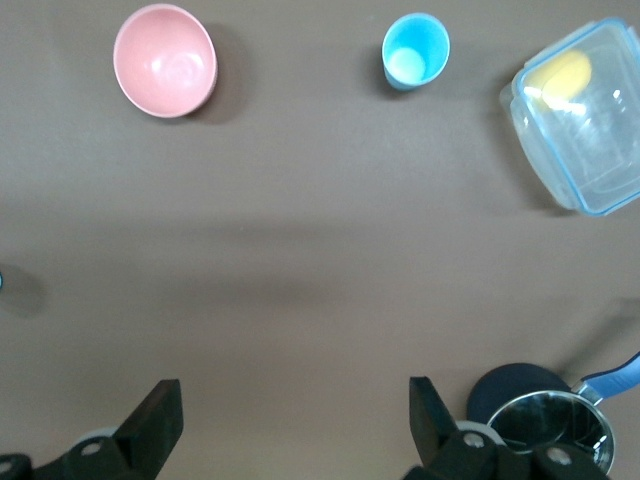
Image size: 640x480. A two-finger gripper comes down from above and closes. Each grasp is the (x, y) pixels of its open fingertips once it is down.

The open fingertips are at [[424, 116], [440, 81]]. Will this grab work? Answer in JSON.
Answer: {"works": false, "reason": "slips"}

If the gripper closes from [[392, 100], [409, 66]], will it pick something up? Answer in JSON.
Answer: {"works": true}

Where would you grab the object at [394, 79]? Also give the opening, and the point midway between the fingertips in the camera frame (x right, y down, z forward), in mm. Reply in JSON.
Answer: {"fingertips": [[397, 94], [405, 73]], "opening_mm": 27, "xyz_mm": [100, -201, 491]}

